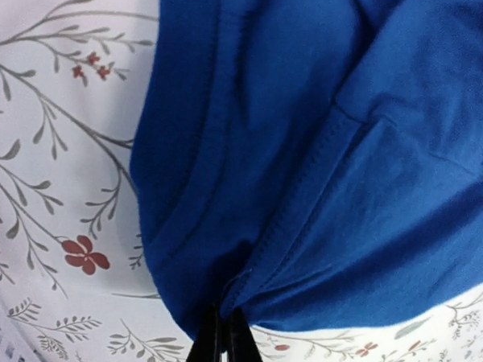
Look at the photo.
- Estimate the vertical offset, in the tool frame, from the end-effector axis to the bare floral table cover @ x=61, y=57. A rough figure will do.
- up 9 centimeters
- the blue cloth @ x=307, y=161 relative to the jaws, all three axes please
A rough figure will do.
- right 3 centimeters, up 5 centimeters, forward 2 centimeters
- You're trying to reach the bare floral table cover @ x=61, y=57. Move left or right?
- left
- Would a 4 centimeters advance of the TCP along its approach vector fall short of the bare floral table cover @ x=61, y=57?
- no
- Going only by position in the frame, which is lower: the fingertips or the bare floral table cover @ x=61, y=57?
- the fingertips
